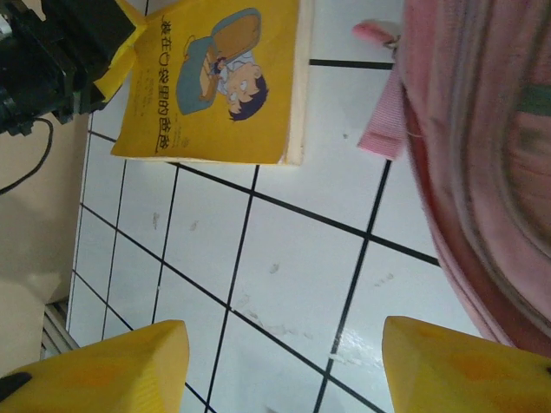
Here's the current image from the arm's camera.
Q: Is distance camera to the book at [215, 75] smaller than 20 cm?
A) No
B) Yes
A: A) No
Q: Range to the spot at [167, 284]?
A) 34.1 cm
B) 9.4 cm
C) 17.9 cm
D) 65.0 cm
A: A) 34.1 cm
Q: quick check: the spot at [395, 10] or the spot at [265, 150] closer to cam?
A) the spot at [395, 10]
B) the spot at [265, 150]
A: A) the spot at [395, 10]
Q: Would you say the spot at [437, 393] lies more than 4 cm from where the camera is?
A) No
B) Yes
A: B) Yes
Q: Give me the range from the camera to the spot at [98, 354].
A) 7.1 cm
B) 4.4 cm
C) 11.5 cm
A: A) 7.1 cm
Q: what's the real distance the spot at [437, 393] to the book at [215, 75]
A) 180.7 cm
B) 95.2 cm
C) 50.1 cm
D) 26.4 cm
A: D) 26.4 cm
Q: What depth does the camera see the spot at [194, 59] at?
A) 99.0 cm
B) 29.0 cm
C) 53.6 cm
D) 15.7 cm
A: B) 29.0 cm
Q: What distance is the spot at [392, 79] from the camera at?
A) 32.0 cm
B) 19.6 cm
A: B) 19.6 cm
